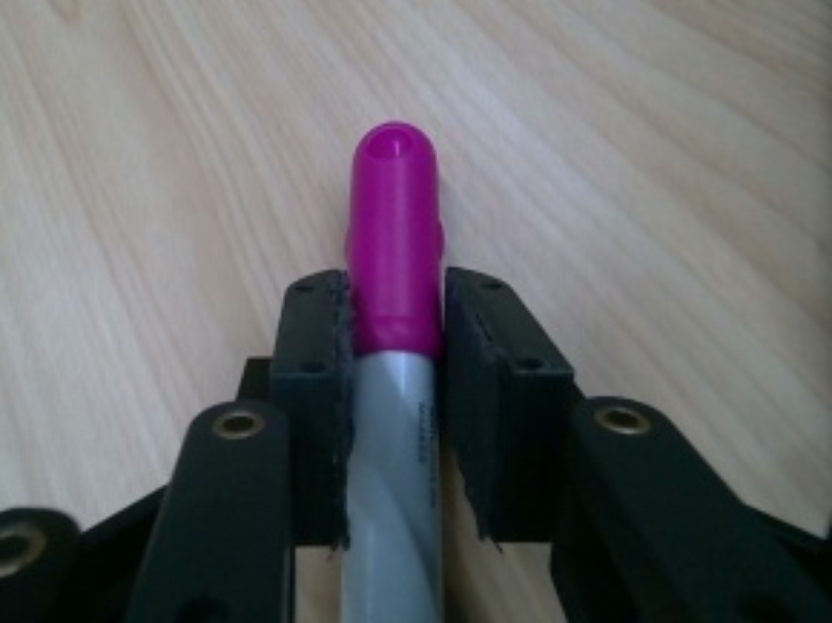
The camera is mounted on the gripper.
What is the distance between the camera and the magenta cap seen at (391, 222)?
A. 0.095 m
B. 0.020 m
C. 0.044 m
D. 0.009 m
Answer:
A. 0.095 m
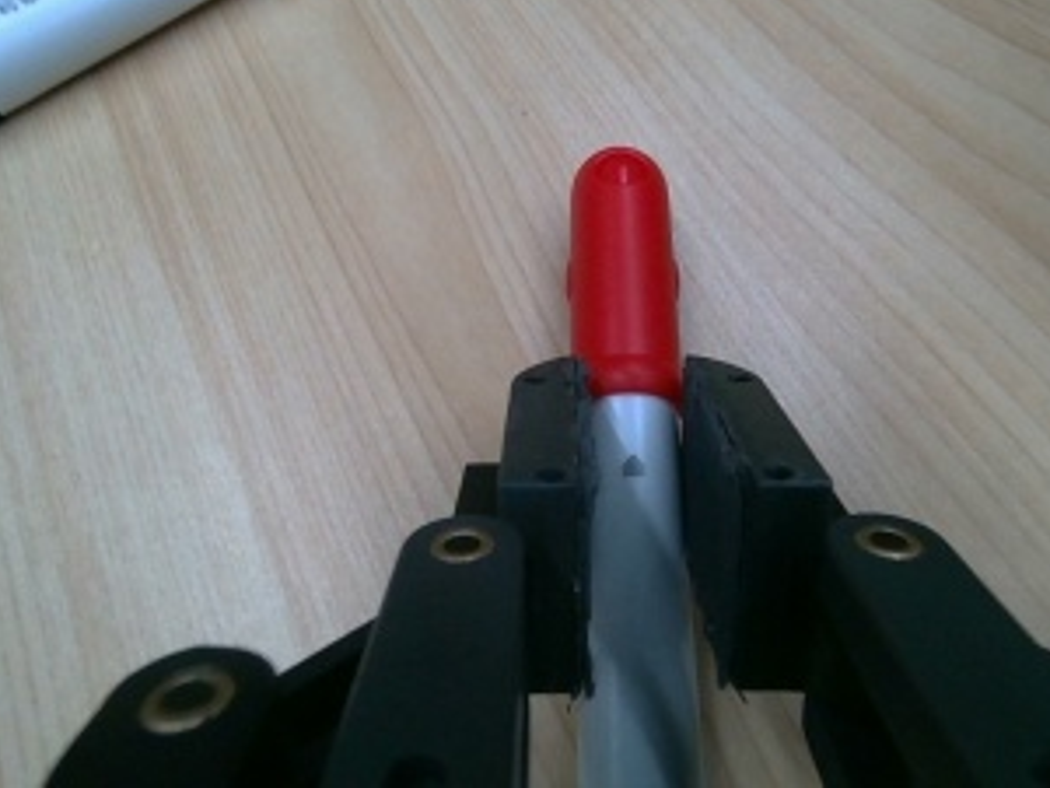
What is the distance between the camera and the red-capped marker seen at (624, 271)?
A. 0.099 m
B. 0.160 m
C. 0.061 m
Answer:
A. 0.099 m
